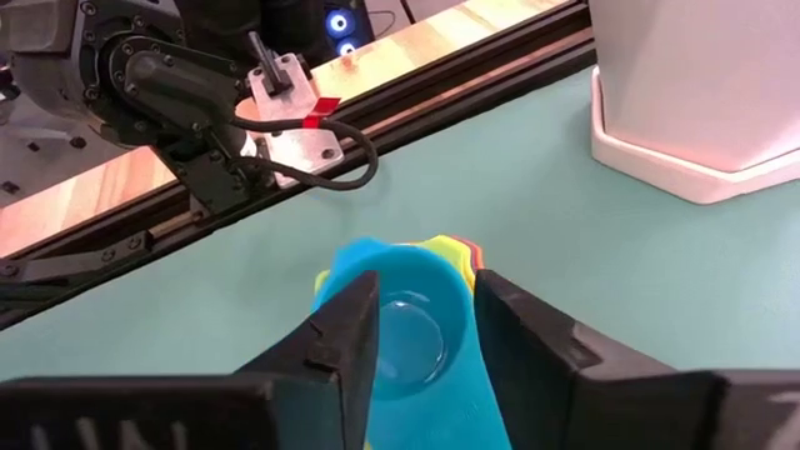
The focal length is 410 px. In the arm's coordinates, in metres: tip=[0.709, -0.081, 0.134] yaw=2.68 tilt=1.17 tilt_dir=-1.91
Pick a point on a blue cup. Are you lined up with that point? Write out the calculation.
Blue cup: pixel (434, 411)
Spot straight below the gripper: (460, 353)
Gap right in the picture ≈ -0.011 m
Gap up in the picture ≈ -0.013 m
Picture right, in the arm's axes = (cos(yaw), sin(yaw)) = (cos(2.68), sin(2.68)) = (-0.895, 0.445)
Picture up, in the arm's axes = (-sin(yaw), cos(yaw)) = (-0.445, -0.895)
Move = gap right * picture right + gap up * picture up = -0.011 * (-0.895, 0.445) + (-0.013) * (-0.445, -0.895) = (0.016, 0.007) m
Goal = tip + move = (0.709, -0.081) + (0.016, 0.007) = (0.725, -0.074) m
Length of the move = sqrt(0.016^2 + 0.007^2) = 0.017 m
Lined up (within 0.02 m)? 0.017 < 0.02, so yes
